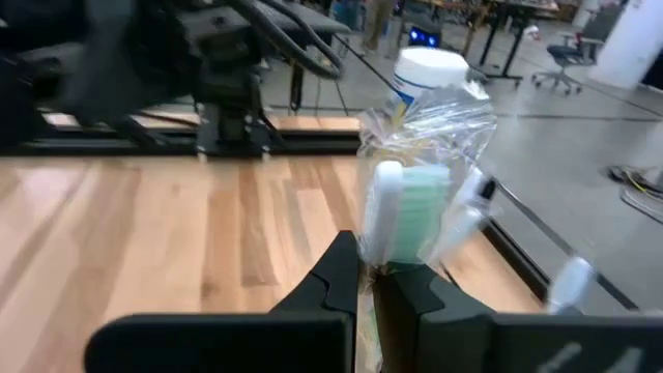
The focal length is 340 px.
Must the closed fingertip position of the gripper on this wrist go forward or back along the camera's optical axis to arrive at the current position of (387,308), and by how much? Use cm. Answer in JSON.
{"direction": "back", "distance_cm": 3.3}

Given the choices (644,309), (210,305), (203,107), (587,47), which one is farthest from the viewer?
(587,47)

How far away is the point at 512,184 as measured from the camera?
7.999 ft

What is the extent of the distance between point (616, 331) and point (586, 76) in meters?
6.339

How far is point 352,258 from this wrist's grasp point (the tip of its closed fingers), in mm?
26

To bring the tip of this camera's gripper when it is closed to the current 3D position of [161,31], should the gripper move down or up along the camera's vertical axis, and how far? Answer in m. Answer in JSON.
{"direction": "up", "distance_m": 0.091}

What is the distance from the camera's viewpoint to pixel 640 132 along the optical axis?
3759mm

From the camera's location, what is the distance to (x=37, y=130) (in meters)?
0.157

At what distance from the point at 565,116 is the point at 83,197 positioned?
470.2 cm

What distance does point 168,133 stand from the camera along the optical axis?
0.592 meters

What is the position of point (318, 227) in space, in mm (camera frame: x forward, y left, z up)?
(476, 18, -56)

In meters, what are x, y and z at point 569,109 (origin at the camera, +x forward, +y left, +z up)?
(4.139, -2.952, 0.977)

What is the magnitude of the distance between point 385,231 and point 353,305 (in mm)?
21

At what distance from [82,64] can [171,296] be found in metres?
0.286

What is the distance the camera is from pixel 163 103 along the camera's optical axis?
167 mm

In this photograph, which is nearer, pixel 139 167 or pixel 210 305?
pixel 210 305

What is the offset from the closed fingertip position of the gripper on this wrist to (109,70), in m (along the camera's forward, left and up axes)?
(0.026, 0.100, 0.066)

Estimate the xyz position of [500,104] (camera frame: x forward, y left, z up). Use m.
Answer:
(3.985, -2.016, 0.999)

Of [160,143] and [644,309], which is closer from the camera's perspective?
[160,143]

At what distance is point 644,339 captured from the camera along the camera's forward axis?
0.115 ft

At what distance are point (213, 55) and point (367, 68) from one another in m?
4.438

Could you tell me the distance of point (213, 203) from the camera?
486mm

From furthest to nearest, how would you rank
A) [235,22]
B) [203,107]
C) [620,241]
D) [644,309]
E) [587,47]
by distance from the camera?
1. [587,47]
2. [620,241]
3. [644,309]
4. [203,107]
5. [235,22]

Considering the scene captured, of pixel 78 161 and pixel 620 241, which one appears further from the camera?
pixel 620 241

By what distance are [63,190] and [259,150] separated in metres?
0.287

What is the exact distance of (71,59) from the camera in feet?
0.525

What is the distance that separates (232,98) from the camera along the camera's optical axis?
544mm
